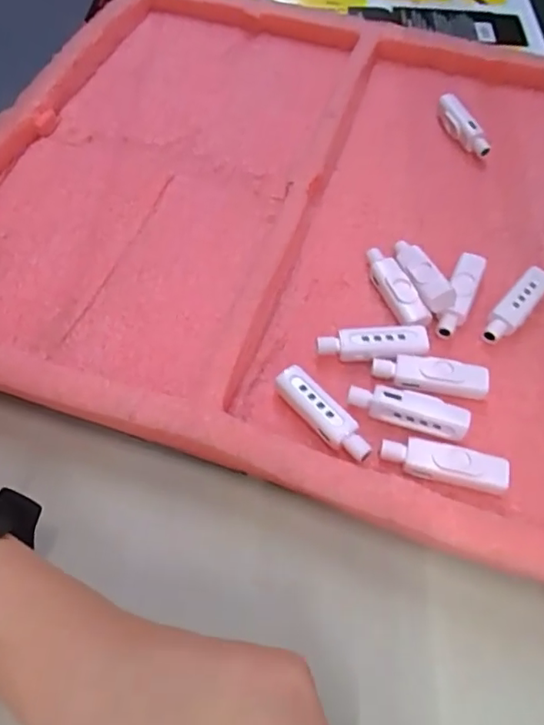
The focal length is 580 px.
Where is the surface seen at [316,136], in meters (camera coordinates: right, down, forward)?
(0.030, -0.150, 0.382)

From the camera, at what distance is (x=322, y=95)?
0.393 metres

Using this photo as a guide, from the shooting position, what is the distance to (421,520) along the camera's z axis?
0.792 ft

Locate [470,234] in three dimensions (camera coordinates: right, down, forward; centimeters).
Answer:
(12.4, -8.1, 36.1)

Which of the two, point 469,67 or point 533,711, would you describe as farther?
point 469,67

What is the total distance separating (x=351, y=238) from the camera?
0.351 meters

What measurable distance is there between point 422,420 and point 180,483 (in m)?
0.119

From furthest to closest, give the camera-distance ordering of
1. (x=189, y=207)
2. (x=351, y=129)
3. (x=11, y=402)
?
(x=351, y=129) > (x=189, y=207) > (x=11, y=402)

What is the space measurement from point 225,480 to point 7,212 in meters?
0.219

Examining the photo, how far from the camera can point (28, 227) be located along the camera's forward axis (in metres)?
0.346

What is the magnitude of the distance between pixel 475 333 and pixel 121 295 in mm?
196

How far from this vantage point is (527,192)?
1.226 ft

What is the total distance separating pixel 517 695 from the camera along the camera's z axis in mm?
236

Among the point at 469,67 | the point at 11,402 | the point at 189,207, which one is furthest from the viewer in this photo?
the point at 469,67

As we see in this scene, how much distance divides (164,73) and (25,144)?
124mm

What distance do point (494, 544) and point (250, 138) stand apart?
0.288 m

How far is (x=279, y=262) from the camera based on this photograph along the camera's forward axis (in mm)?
324

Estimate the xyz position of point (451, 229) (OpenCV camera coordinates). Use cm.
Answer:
(11.3, -8.4, 36.4)

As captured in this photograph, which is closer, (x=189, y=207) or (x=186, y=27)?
(x=189, y=207)

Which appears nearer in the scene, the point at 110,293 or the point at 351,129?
the point at 110,293

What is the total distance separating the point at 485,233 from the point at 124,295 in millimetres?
225

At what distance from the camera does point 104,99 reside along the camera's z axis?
1.359 ft

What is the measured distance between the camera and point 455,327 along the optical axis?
31.1cm
